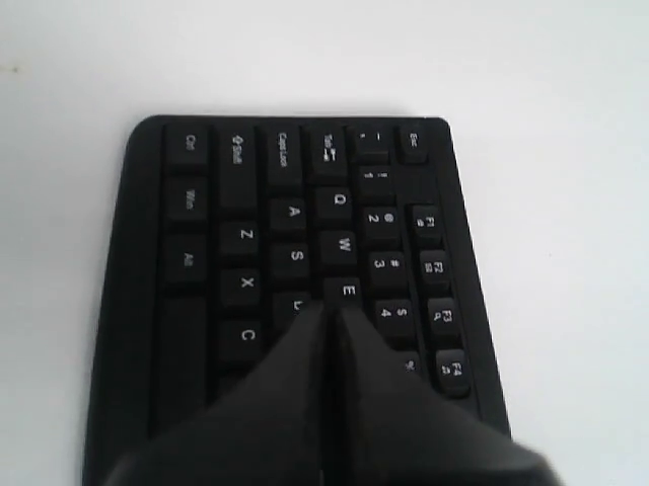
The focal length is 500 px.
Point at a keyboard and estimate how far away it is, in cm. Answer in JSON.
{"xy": [250, 218], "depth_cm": 19.6}
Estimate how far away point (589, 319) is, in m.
0.225
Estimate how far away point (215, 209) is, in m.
0.195
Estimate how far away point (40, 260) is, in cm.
19.5
